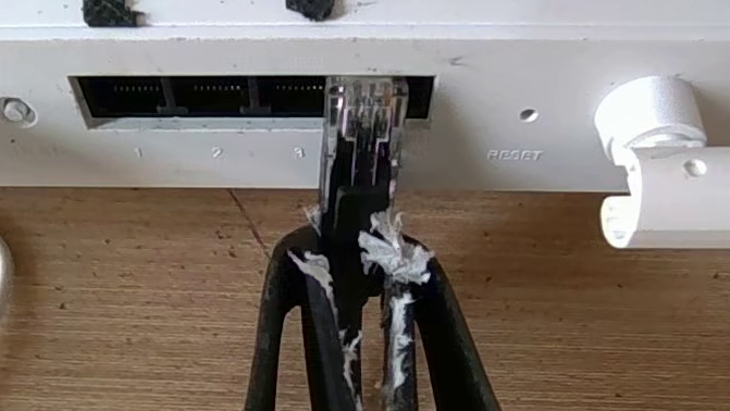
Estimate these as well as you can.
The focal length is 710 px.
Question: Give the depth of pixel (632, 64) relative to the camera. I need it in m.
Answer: about 0.113 meters

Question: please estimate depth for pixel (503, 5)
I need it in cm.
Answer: about 11.1 centimeters

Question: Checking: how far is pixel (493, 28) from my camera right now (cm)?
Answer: about 10.9 centimeters

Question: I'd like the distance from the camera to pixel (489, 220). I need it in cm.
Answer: about 15.4 centimeters

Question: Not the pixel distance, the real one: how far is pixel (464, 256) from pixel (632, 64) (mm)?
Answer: about 52 millimeters

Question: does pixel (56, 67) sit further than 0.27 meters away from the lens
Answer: no

